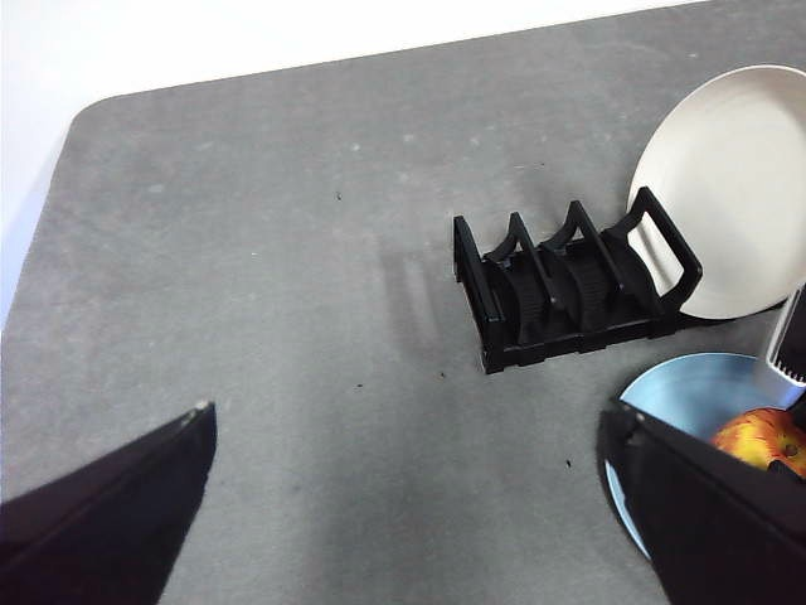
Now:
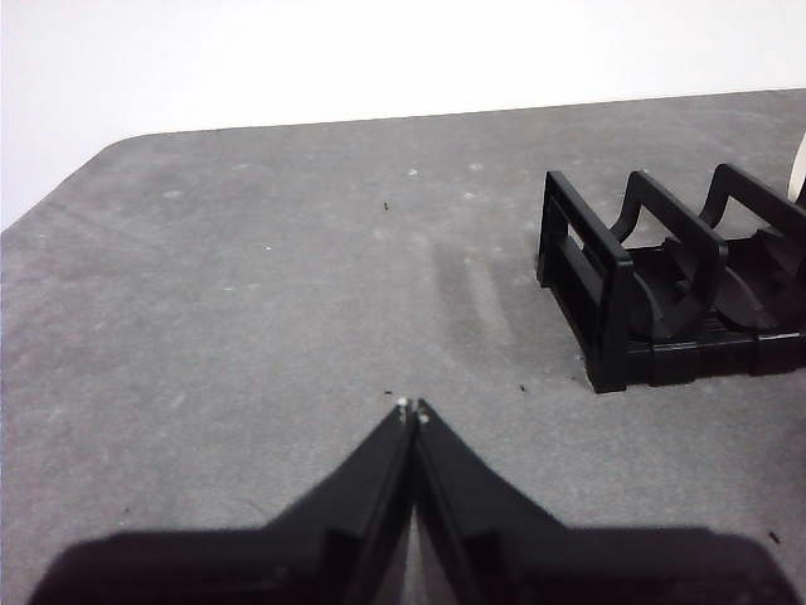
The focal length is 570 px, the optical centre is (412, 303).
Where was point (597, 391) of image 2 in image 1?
[487, 372]
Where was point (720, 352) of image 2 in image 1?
[560, 344]
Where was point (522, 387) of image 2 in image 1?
[442, 373]
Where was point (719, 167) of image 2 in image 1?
[572, 201]
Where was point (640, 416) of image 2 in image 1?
[510, 389]
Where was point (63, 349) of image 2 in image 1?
[135, 367]
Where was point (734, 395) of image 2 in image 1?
[566, 368]
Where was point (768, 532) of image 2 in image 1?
[566, 461]
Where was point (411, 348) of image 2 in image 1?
[371, 347]
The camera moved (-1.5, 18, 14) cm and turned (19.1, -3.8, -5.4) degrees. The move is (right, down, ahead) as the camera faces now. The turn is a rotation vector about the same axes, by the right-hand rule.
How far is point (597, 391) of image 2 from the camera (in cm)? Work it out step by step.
Match in image 1: (487, 372)
Lens distortion: small
With the camera's turn undone = (487, 372) rotated by (-19.1, 3.8, 5.4) degrees = (519, 593)
Parallax in y = 593 - 391 = 202 px
Pixels from centre = 593 - 303 = 290 px
Depth = (focal length * move down - pixels from centre * move ahead) / parallax = (570 * 18 - 290 * 14) / 202 = (10260 - 4060) / 202 = 6200 / 202 = 30.7 cm
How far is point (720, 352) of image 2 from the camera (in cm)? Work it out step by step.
Match in image 1: (560, 344)
Lens distortion: small
With the camera's turn undone = (560, 344) rotated by (-19.1, 3.8, 5.4) degrees = (602, 568)
Parallax in y = 568 - 352 = 216 px
Pixels from centre = 568 - 303 = 265 px
Depth = (focal length * move down - pixels from centre * move ahead) / parallax = (570 * 18 - 265 * 14) / 216 = (10260 - 3710) / 216 = 6550 / 216 = 30.3 cm
